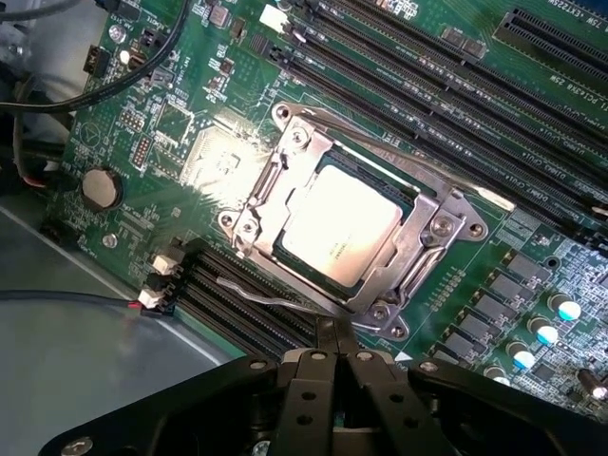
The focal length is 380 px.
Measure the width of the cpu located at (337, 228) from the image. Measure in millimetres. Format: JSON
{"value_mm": 37}
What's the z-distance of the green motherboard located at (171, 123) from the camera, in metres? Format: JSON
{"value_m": 0.176}
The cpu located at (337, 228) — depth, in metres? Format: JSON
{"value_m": 0.158}
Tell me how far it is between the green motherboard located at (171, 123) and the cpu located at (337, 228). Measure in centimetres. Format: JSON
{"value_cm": 9.3}
